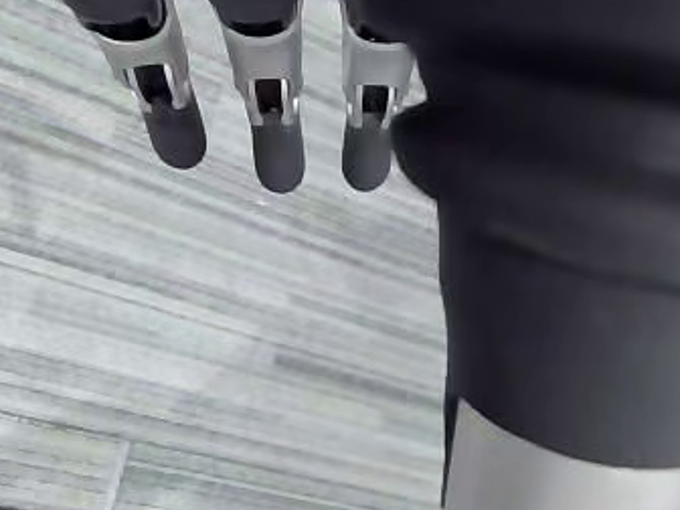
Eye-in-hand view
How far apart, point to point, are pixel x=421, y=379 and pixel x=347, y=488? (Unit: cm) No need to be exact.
15cm
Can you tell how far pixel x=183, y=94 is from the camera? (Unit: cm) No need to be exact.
16cm
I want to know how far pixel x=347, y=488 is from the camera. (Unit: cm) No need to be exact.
67cm
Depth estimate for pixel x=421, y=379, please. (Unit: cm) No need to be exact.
73cm
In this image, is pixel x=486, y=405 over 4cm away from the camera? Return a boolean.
true
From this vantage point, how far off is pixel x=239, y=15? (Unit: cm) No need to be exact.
13cm
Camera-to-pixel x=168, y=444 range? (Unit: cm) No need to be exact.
61cm
